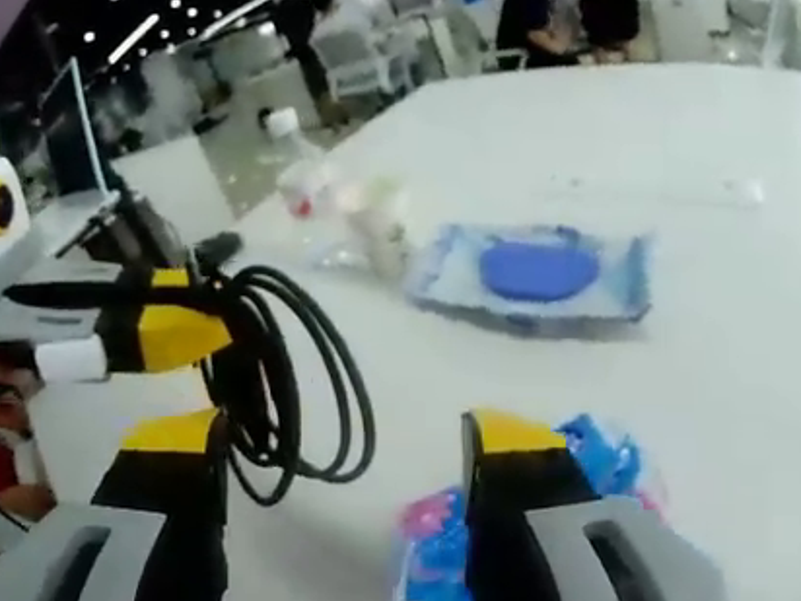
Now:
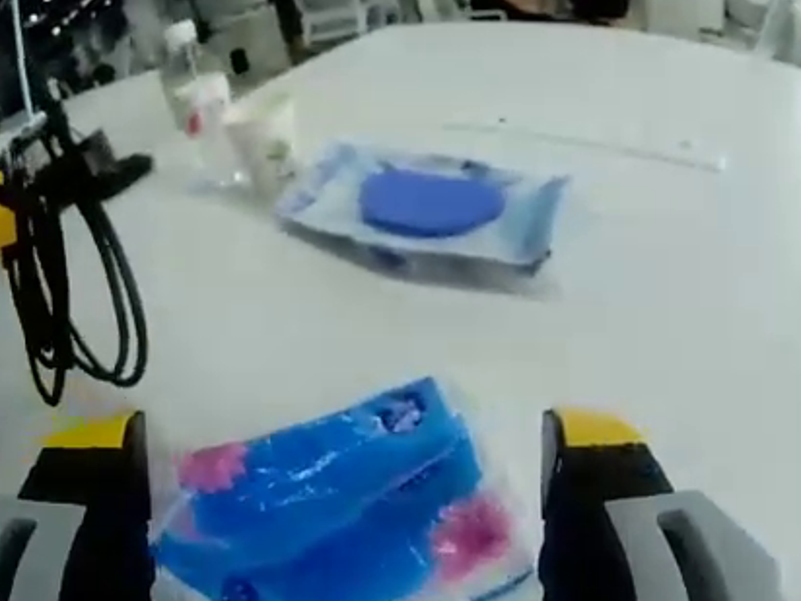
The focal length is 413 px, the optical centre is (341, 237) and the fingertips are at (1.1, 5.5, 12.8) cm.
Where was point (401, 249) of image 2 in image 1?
[535, 316]
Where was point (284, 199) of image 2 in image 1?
[412, 278]
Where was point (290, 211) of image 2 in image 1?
[420, 288]
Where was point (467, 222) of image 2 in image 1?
[577, 285]
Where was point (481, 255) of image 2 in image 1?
[599, 315]
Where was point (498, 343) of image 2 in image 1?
[622, 383]
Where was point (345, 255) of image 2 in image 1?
[476, 323]
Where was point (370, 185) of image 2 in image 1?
[487, 260]
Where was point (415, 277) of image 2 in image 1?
[541, 337]
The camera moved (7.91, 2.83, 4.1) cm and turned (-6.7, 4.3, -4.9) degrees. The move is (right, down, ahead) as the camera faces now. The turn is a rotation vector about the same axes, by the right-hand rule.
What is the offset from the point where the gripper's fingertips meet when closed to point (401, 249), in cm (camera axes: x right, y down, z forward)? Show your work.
In image 1: (535, 316)
Lens distortion: too large to triangulate
Estimated depth: about 24.8 cm
Right of the camera = (x - centre x) * depth / focal length = (401 - 341) * 24.8 / 413 = 3.6 cm
Down from the camera = (y - centre y) * depth / focal length = (249 - 237) * 24.8 / 413 = 0.7 cm
From the fingertips = (right, down, depth) - fingertips = (3.6, 0.7, 24.8) - (1.1, 5.5, 12.8) = (2.5, -4.8, 12.0) cm
Would the fingertips close on that exact spot? no
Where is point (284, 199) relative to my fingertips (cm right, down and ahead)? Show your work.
In image 1: (412, 278)
Lens distortion: small
Without the rotation = (412, 278) rotated by (6.7, -4.3, 4.9) degrees = (378, 234)
Parallax in x = 378 - 284 = 94 px
Pixels from centre = 378 - 341 = 37 px
Depth = (focal length * move right - pixels from centre * move ahead) / parallax = (413 * 7.91 - 37 * 4.1) / 94 = (3266.83 - 151.7) / 94 = 3115.13 / 94 = 33.1 cm
Right of the camera = (x - centre x) * depth / focal length = (284 - 341) * 33.1 / 413 = -4.6 cm
Down from the camera = (y - centre y) * depth / focal length = (199 - 237) * 33.1 / 413 = -3.0 cm
From the fingertips = (right, down, depth) - fingertips = (-4.6, -3.0, 33.1) - (1.1, 5.5, 12.8) = (-5.7, -8.5, 20.3) cm
Would the fingertips close on that exact spot? no
